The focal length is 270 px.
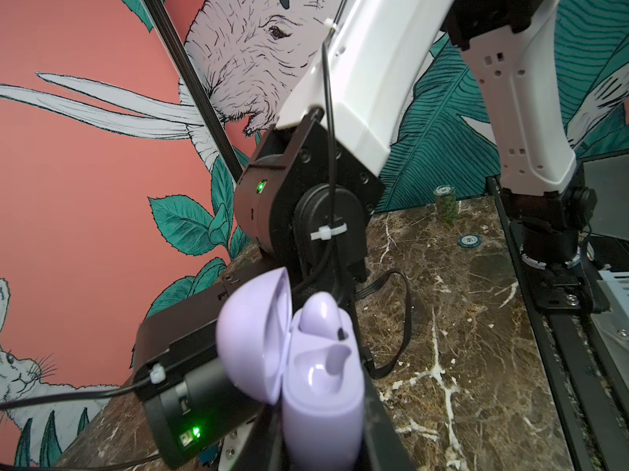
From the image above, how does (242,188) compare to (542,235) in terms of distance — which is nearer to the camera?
(242,188)

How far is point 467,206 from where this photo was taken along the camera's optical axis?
59.3 centimetres

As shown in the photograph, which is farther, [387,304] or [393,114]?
[387,304]

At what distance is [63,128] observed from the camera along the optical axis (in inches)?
21.97

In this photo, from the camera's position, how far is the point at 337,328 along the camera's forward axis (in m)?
0.07

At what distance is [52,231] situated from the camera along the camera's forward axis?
20.82 inches

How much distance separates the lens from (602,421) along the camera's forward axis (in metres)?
0.25

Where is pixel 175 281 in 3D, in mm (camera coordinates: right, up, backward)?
(-371, -114, -725)

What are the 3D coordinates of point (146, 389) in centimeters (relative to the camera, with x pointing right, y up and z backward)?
(-7.3, -6.3, -11.9)

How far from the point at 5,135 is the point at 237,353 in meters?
0.71

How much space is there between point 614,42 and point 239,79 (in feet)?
2.72

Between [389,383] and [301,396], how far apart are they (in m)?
0.34

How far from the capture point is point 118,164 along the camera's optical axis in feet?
2.10

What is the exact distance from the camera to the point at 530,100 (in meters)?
0.24

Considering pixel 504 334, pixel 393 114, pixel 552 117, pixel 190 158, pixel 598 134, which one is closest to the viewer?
pixel 393 114

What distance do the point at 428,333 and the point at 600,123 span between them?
564mm

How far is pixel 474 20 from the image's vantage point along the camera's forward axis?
223 mm
